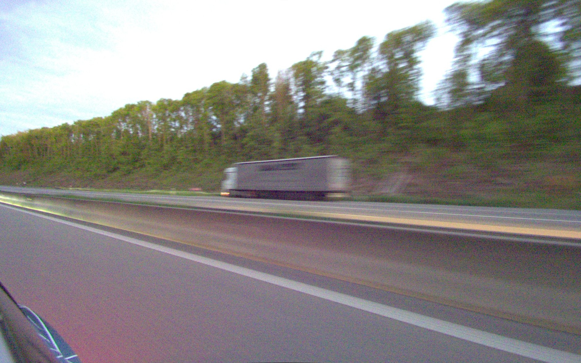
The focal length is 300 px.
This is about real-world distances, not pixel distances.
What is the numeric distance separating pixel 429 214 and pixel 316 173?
1270 cm

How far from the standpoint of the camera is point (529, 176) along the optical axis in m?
31.4

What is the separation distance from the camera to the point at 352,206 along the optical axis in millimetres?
22195

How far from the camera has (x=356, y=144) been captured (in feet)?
186

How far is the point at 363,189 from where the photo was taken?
41.1 metres

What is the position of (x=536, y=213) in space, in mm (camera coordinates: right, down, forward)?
(13879, 1772, 16704)

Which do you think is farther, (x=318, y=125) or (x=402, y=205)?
(x=318, y=125)

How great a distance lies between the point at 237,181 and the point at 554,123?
42.2 metres

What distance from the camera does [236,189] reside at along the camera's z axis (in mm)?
35476

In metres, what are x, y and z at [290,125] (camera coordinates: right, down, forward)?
(0.91, -12.23, 68.61)

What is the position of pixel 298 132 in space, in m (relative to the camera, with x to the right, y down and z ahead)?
(2.95, -10.52, 68.89)

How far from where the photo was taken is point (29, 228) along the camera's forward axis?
35.2 feet

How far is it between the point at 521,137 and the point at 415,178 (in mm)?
13283

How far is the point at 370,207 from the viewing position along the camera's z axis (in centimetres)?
2154

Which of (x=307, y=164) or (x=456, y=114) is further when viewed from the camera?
(x=456, y=114)

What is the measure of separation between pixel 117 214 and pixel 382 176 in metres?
37.5

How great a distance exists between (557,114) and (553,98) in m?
5.76

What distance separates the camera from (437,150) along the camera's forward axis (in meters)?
42.3

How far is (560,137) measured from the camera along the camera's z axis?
1500 inches

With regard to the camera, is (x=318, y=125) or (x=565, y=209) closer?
(x=565, y=209)

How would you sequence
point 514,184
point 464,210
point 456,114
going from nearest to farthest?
point 464,210 → point 514,184 → point 456,114

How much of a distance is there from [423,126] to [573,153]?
2105cm

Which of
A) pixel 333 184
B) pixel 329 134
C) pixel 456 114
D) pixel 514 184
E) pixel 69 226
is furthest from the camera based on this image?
pixel 329 134
